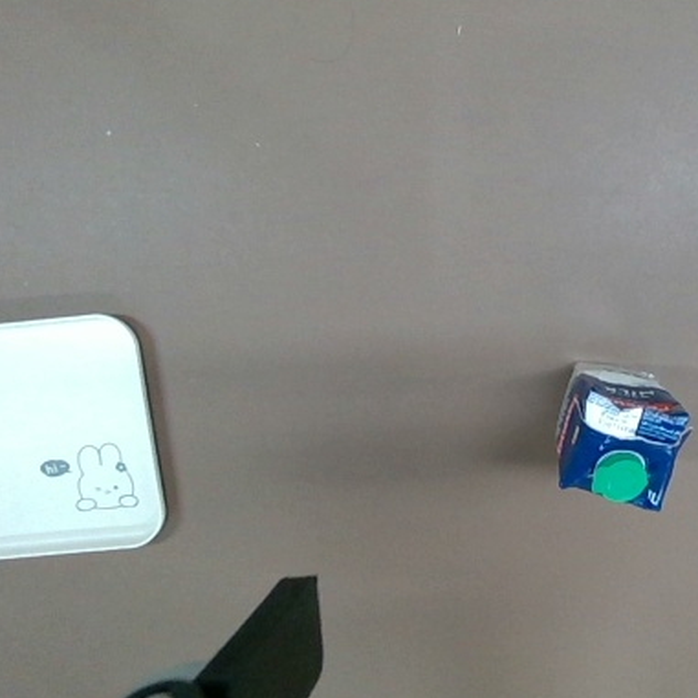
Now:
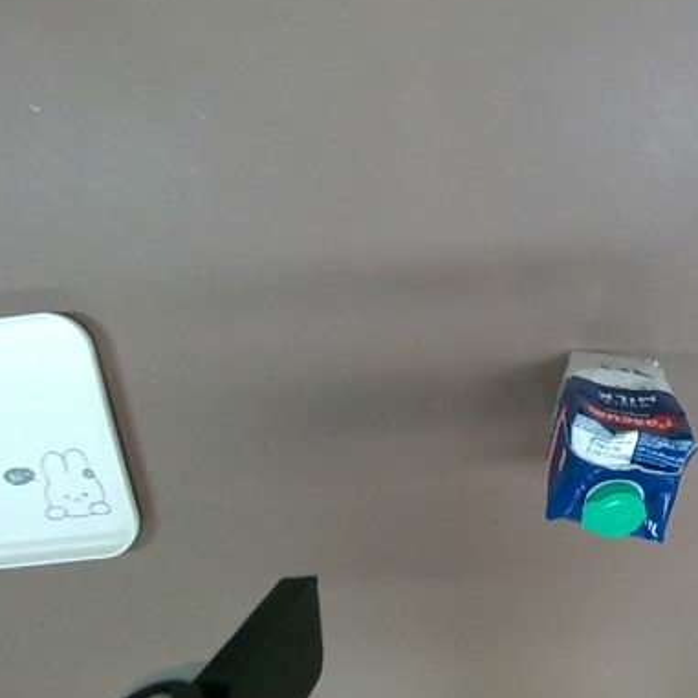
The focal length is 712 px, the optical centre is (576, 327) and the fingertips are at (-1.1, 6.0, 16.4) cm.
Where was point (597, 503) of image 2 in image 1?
[606, 469]
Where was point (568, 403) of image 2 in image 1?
[580, 390]
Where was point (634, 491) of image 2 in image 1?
[637, 460]
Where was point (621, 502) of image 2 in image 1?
[627, 469]
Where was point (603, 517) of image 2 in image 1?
[611, 482]
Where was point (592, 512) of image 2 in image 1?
[601, 477]
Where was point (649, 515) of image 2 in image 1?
[650, 484]
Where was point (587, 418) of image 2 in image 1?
[598, 395]
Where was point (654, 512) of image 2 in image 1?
[654, 481]
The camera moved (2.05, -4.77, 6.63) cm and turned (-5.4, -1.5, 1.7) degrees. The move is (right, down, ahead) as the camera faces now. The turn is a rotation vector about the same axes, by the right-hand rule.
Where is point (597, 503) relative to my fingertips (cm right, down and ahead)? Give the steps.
In image 1: (606, 469)
Lens distortion: small
With the camera's turn undone = (606, 469) rotated by (5.4, 1.5, -1.7) degrees = (627, 399)
Parallax in y = 399 − 503 = -104 px
Pixels from centre = 399 − 327 = 72 px
Depth = (focal length × move down − pixels from centre × move ahead) / parallax = (712 × (-4.77) − 72 × 6.63) / (-104) = (-3396.24 − 477.36) / (-104) = -3873.6 / (-104) = 37.2 cm
Right of the camera = (x − centre x) × depth / focal length = (597 − 576) × 37.2 / 712 = 1.1 cm
Down from the camera = (y − centre y) × depth / focal length = (503 − 327) × 37.2 / 712 = 9.2 cm
From the fingertips = (right, down, depth) − fingertips = (1.1, 9.2, 37.2) − (-1.1, 6.0, 16.4) = (2.2, 3.2, 20.8) cm
Would the fingertips close on that exact spot? no
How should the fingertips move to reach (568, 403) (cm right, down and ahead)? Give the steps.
In image 1: (580, 390)
Lens distortion: small
With the camera's turn undone = (580, 390) rotated by (5.4, 1.5, -1.7) degrees = (599, 322)
Parallax in y = 322 − 403 = -81 px
Pixels from centre = 322 − 327 = -5 px
Depth = (focal length × move down − pixels from centre × move ahead) / parallax = (712 × (-4.77) − (-5) × 6.63) / (-81) = (-3396.24 − (-33.15)) / (-81) = -3363.09 / (-81) = 41.5 cm
Right of the camera = (x − centre x) × depth / focal length = (568 − 576) × 41.5 / 712 = -0.5 cm
Down from the camera = (y − centre y) × depth / focal length = (403 − 327) × 41.5 / 712 = 4.4 cm
From the fingertips = (right, down, depth) − fingertips = (-0.5, 4.4, 41.5) − (-1.1, 6.0, 16.4) = (0.6, -1.6, 25.1) cm
Would the fingertips close on that exact spot? no
